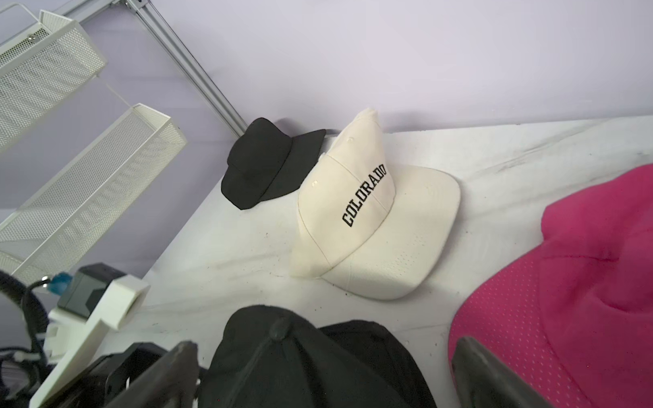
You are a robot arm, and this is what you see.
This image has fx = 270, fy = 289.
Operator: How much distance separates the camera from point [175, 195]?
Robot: 665mm.
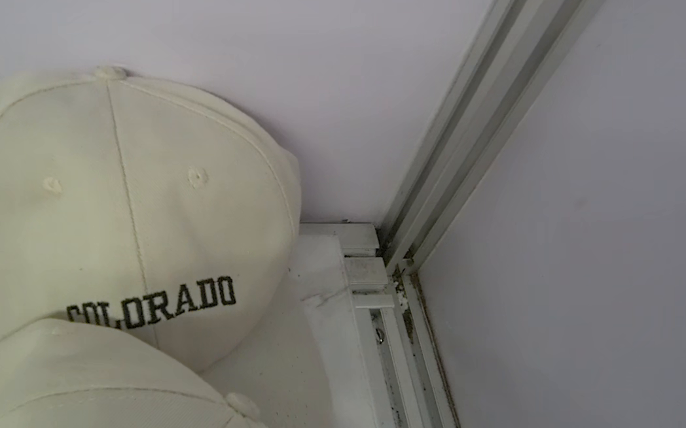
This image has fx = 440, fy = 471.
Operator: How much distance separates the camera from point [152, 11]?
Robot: 207mm.
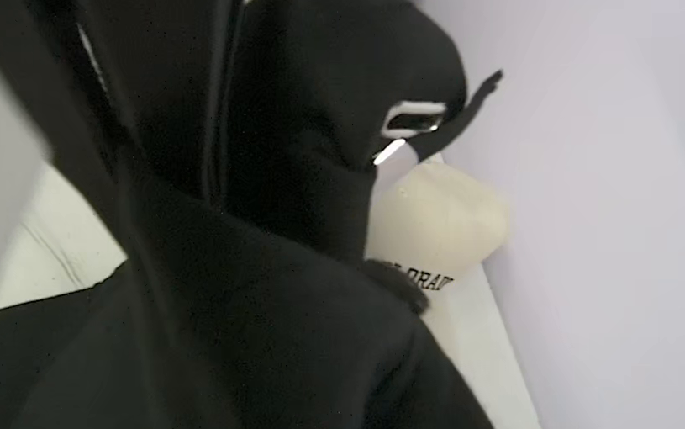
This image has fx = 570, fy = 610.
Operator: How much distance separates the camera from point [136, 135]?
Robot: 88mm.
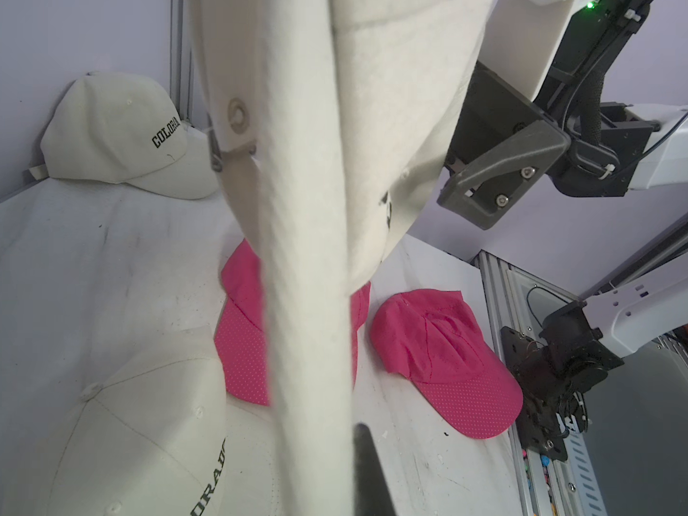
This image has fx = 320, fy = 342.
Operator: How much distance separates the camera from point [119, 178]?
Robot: 474mm.
